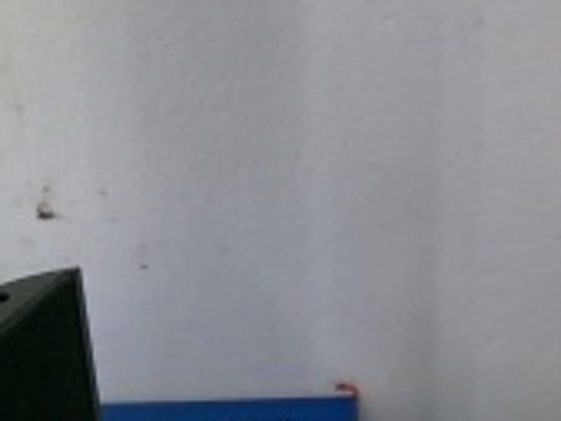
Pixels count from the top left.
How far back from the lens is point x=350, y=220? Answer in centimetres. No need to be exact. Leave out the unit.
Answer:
27
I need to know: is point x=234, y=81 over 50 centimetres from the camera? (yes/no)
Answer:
No
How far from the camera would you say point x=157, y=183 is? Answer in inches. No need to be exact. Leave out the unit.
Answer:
11
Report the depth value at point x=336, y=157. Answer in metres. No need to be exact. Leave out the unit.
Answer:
0.27
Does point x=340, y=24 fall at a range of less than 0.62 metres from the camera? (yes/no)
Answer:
Yes
